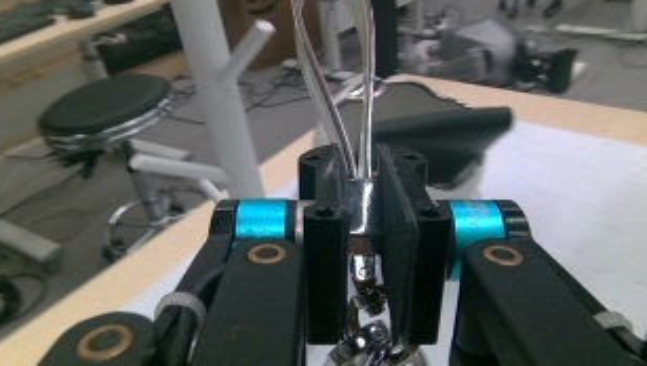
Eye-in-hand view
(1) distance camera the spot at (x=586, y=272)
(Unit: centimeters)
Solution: 33.1 cm
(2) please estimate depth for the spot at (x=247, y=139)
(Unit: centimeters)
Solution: 24.0 cm
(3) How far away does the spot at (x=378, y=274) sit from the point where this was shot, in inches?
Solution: 3.8 in
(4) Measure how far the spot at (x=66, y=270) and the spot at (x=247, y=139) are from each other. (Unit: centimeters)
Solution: 141.8 cm
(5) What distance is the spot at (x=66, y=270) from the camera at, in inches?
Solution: 55.2 in
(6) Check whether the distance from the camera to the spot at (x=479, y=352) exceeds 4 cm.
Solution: Yes
